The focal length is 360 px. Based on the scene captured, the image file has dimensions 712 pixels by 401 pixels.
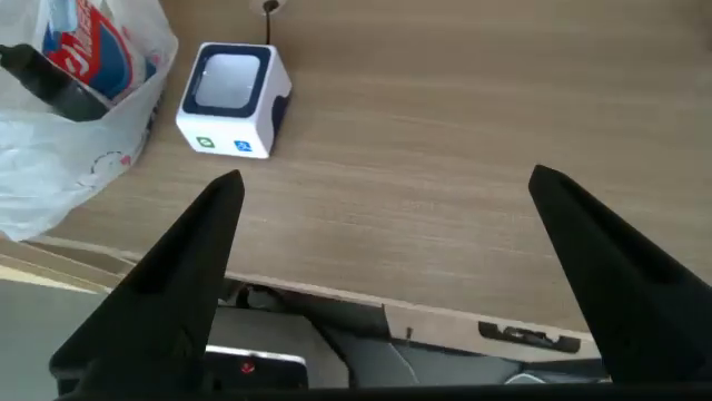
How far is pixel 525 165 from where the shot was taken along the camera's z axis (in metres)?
0.344

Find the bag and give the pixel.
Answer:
[67, 123]

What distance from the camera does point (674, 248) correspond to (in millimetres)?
307

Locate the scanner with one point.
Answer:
(231,99)

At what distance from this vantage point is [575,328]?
287mm
